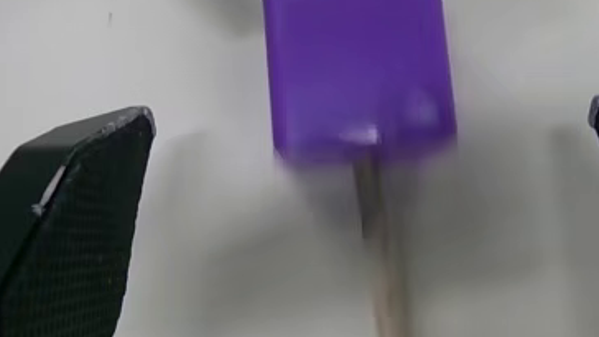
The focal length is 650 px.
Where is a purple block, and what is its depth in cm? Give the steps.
Pixel: (354, 43)
Edge pixels: (269, 75), (448, 59)
Size in pixels = √((448 - 269)² + (75 - 59)²) = 180 px
Real size ≈ 2.7 cm
Distance from the camera = focal length · real size / size in pixels = 650 · 2.7 / 180 = 9.8 cm
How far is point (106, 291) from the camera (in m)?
0.082
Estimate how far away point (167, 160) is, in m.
0.119
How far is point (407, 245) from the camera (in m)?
0.113
